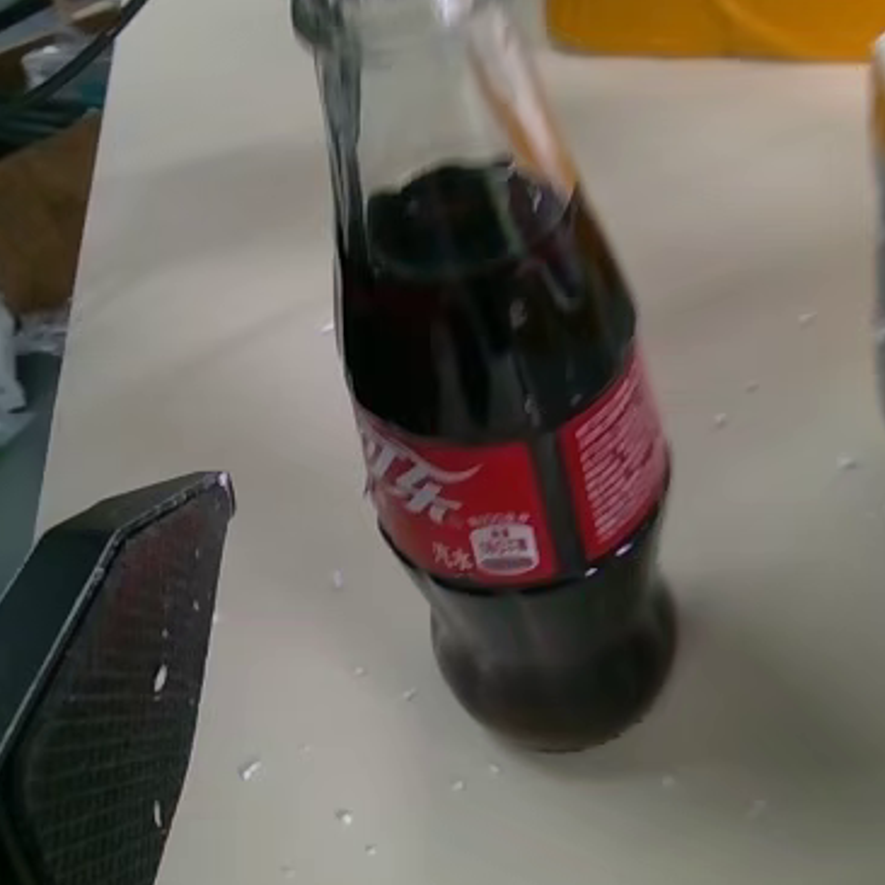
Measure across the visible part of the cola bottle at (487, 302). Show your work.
True span ≈ 4.4 cm
Edge pixels: (338, 337), (616, 273)
Span in the image = sqrt((616 - 338)^2 + (337 - 273)^2) = 285 px
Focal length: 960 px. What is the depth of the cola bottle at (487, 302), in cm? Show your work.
Distance = focal length * true span / span in the image = 960 * 4.4 / 285 = 14.8 cm
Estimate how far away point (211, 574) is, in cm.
9.4
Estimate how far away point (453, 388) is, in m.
0.14
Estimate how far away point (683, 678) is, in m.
0.22
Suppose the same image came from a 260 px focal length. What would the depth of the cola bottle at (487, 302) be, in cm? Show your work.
Distance = focal length * true span / span in the image = 260 * 4.4 / 285 = 4.0 cm
